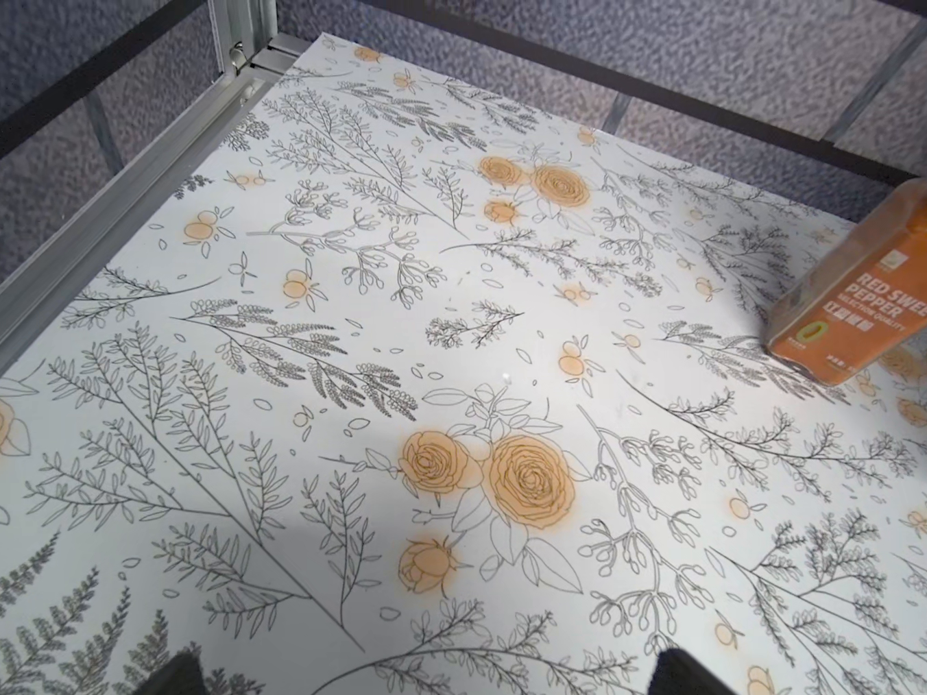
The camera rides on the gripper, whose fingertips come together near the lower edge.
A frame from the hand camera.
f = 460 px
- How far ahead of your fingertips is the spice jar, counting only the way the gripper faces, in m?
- 0.142 m
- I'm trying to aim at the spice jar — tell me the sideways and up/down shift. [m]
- right: 0.209 m and up: 0.044 m
